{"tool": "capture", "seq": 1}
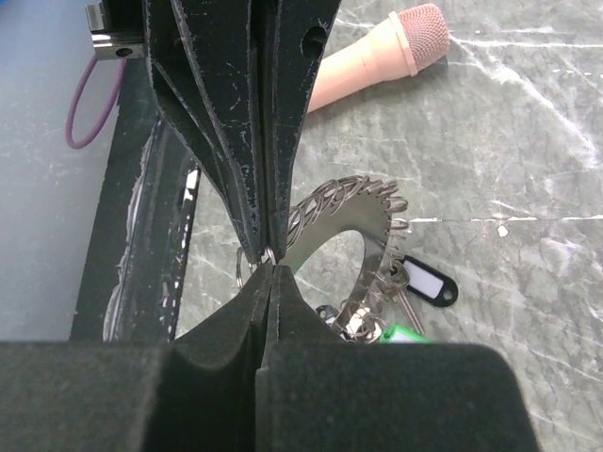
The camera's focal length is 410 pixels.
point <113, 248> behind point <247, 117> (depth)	10.9 inches
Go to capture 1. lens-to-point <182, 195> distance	15.3 inches
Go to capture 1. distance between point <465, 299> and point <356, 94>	7.4 inches
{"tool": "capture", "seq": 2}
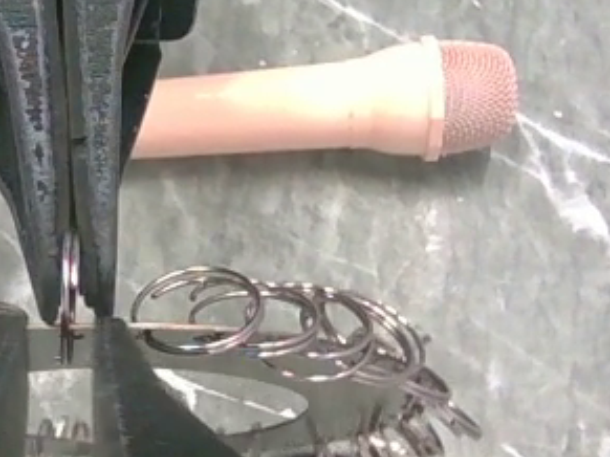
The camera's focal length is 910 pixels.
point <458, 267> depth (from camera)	15.4 inches
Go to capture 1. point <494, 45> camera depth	12.5 inches
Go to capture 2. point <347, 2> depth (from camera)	17.0 inches
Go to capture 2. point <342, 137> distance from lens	15.0 inches
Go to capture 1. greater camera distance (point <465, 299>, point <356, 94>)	point <356, 94>
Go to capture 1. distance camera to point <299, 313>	3.8 inches
